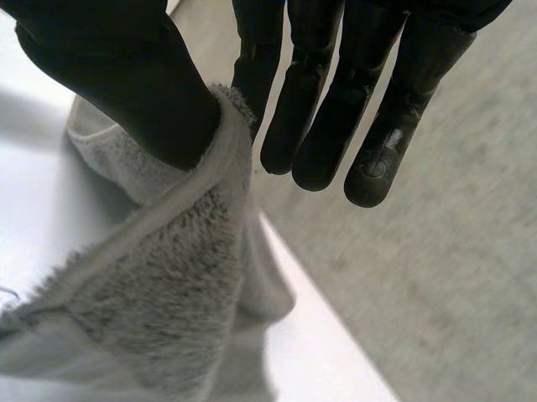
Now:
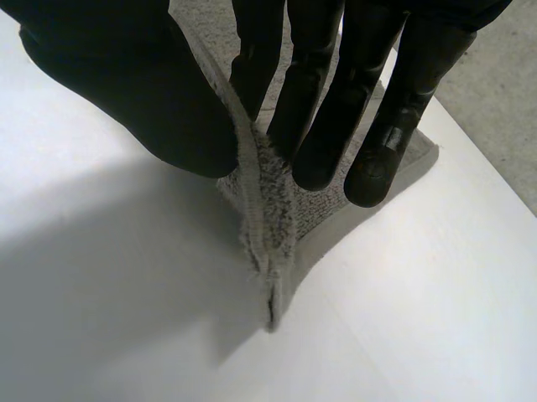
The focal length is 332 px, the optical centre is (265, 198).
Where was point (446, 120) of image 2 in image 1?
[331, 320]
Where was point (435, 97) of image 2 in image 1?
[321, 296]
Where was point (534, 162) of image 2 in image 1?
[404, 364]
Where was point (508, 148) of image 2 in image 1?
[383, 349]
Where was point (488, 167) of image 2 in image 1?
[368, 366]
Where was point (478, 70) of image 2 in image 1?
[353, 279]
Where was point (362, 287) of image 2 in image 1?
out of view
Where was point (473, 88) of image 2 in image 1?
[351, 292]
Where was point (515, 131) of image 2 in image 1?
[386, 335]
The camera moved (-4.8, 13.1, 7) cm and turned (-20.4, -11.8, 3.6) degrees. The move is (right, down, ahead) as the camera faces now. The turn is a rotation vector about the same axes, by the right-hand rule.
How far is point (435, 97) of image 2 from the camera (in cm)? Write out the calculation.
Same point in image 1: (321, 296)
Lens distortion: small
With the camera's turn undone = (321, 296) rotated by (20.4, 11.8, -3.6) degrees = (394, 171)
Disparity in y = 171 - 97 = 74 px
Pixels from centre = 171 - 198 = -27 px
Depth = (focal length × move down - pixels from centre × move ahead) / disparity = (332 × 13.1 - (-27) × 7) / 74 = (4349.2 - (-189)) / 74 = 4538.2 / 74 = 61.3 cm
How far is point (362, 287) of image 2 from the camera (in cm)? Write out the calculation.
Same point in image 1: out of view, so can't triangulate
Depth ≈ 32.2 cm
